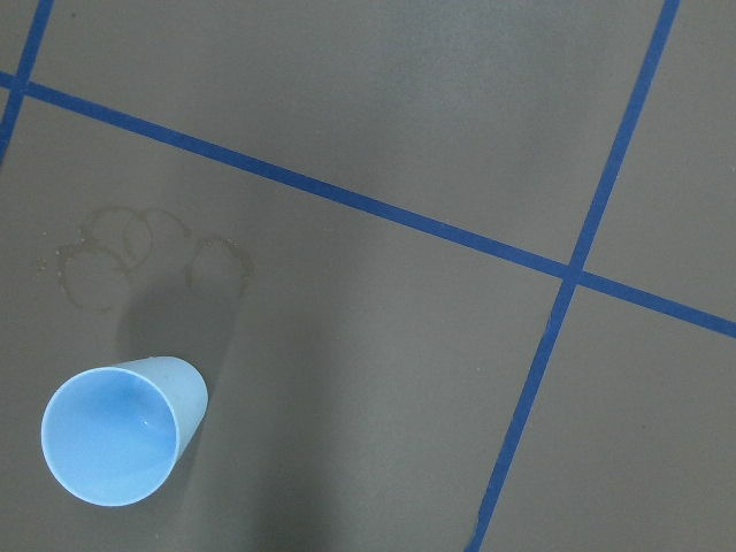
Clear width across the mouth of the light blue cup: 7 cm
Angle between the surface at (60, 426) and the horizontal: 85 degrees
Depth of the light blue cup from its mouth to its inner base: 8 cm
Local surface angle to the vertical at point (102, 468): 5 degrees
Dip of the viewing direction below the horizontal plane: 87 degrees
